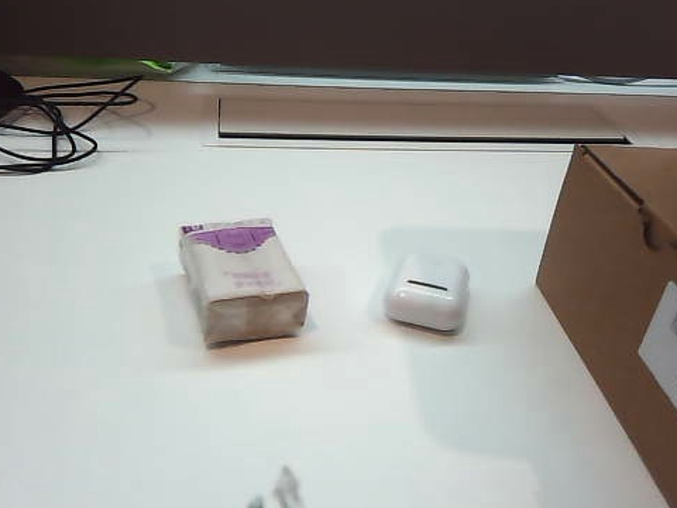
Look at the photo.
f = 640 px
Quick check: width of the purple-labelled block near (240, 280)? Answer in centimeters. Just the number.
5.6

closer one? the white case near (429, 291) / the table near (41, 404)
table

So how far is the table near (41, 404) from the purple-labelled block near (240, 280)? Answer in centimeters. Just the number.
10.4

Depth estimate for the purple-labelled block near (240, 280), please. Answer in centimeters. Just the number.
31.7

